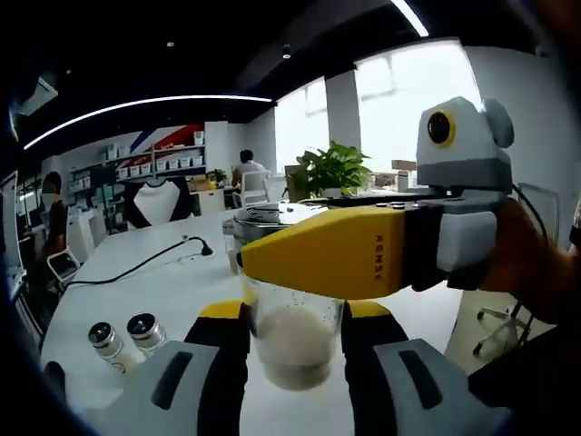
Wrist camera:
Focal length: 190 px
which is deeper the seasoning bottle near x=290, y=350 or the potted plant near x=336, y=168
The potted plant.
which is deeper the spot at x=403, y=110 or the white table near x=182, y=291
The spot at x=403, y=110.
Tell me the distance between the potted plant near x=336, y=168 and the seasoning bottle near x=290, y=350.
86.9cm.
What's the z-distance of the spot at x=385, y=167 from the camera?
232.8cm.
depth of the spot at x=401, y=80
174.6cm.
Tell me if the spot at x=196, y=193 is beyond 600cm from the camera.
No.
